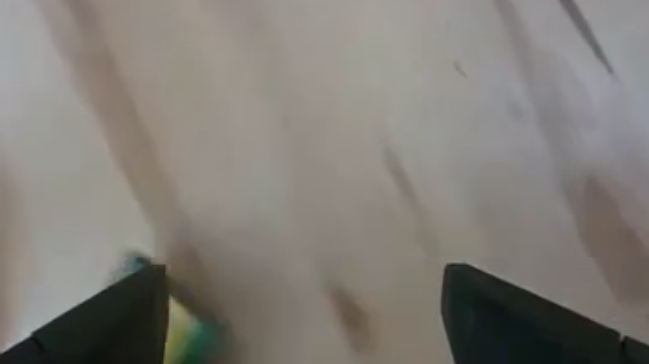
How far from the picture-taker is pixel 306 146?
0.528 ft

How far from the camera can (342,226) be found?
0.157m

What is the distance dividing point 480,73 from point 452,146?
2.0 cm

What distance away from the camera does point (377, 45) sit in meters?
0.158

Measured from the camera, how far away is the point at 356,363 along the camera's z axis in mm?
153

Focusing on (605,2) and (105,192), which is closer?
(605,2)

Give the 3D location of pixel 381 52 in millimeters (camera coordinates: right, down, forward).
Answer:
(15, -35, 157)

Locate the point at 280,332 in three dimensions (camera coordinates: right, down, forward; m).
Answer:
(-0.013, 0.042, 0.159)

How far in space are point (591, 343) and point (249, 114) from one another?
112 mm

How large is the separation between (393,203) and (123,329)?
92mm

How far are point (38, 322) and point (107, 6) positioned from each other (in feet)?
0.350

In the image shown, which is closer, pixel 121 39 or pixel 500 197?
pixel 500 197

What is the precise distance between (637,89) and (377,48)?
0.062 m

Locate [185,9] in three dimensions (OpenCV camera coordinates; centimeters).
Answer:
(-4.3, -5.3, 17.3)

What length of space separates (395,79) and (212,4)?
0.060 m

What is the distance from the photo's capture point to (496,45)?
150mm

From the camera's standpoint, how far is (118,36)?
0.179 m

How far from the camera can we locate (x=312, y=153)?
160 mm

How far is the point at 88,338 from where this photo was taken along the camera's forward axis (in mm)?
70

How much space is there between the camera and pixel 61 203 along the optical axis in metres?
0.181

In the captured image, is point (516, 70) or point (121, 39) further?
point (121, 39)
